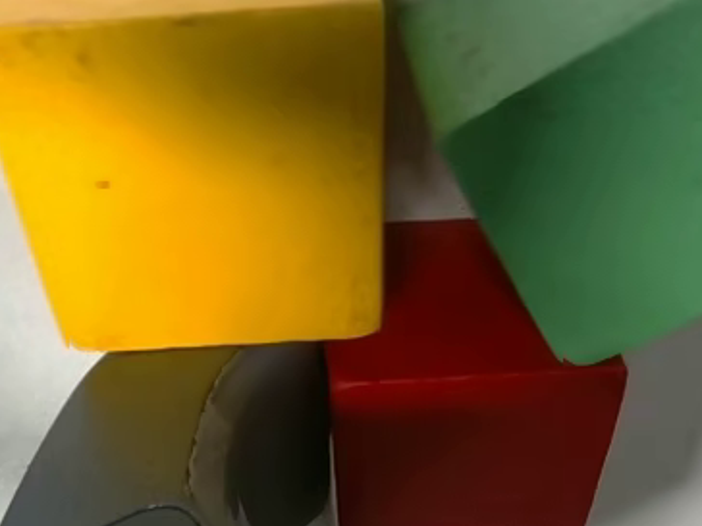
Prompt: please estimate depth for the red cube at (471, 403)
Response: 3.9 inches.

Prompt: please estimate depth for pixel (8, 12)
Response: 2.9 inches.

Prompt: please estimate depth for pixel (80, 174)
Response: 3.2 inches.

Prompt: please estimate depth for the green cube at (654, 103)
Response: 3.1 inches.

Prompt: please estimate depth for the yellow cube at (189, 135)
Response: 3.1 inches.

